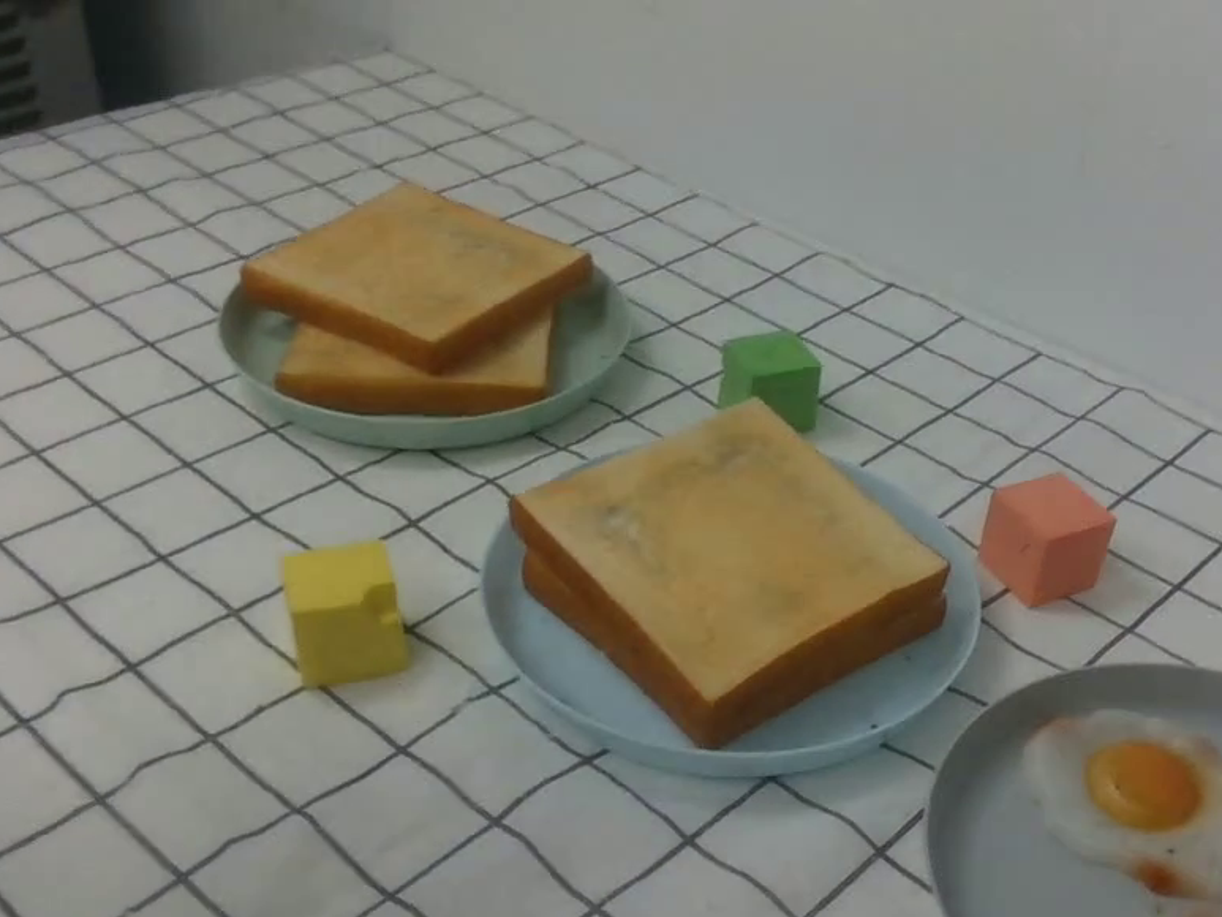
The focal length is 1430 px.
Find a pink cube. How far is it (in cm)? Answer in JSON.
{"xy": [1047, 532], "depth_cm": 54.9}
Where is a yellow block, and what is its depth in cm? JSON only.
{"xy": [343, 614], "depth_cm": 48.8}
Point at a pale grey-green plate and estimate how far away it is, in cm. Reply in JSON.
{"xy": [590, 337], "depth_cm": 69.2}
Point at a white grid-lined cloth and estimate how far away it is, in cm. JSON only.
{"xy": [147, 895], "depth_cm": 42.8}
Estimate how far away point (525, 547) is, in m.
0.559
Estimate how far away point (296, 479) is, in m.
0.598
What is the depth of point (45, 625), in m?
0.516
